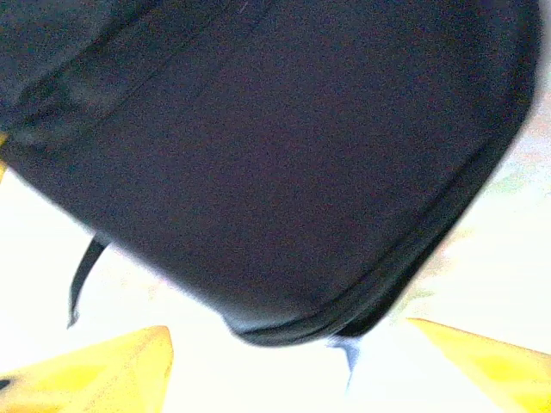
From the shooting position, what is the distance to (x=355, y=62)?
18.6 cm

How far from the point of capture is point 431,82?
185 millimetres

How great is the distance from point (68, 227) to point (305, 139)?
320 millimetres

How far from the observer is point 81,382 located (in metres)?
0.073

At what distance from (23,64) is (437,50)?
0.745ft

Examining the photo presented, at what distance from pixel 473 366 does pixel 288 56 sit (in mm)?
177

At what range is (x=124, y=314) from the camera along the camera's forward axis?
0.328m

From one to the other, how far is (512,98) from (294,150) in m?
0.128

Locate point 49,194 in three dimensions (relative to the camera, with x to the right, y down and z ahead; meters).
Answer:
(-0.118, -0.006, 0.171)

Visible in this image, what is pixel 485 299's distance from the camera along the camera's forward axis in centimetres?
20.5

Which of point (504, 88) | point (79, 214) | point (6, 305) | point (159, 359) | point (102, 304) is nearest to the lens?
point (159, 359)

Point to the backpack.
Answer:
(276,155)

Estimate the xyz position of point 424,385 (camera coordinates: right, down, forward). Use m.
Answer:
(0.035, 0.042, 0.079)

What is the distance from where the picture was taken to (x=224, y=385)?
0.904ft

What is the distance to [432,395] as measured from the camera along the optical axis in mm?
75

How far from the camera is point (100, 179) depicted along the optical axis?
6.76 inches

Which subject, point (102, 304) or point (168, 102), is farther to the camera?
point (102, 304)
